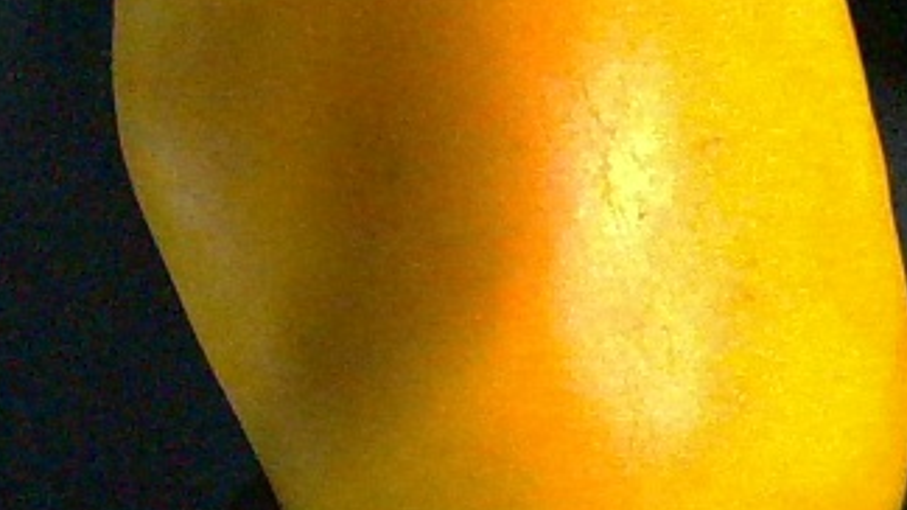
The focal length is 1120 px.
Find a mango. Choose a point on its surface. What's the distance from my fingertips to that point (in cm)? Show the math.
Where the fingertips would meet: pixel (553, 494), depth ≈ 10.0 cm
Mango: pixel (499, 124), depth ≈ 6.9 cm
Ahead = object depth − fingertip depth = 6.9 − 10.0 = -3.1 cm
Right of the fingertips ≈ -0.6 cm
Down from the fingertips ≈ -3.0 cm
Distance = √(ahead² + right² + down²) = √((-3.1)² + (-0.6)² + (-3.0)²) = 4.4 cm
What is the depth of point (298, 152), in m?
0.074
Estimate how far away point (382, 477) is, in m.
0.078
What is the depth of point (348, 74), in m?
0.071
